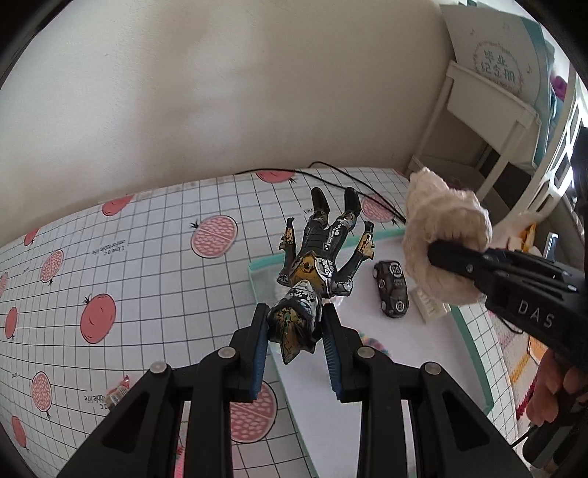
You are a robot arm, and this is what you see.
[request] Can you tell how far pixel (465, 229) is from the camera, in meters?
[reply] 0.113
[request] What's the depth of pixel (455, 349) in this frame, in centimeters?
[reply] 22.2
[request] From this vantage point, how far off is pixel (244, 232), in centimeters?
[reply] 29.4
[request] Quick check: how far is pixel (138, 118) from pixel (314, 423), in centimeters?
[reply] 49.2
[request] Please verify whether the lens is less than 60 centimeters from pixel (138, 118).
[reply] Yes
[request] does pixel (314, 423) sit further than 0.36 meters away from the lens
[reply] No
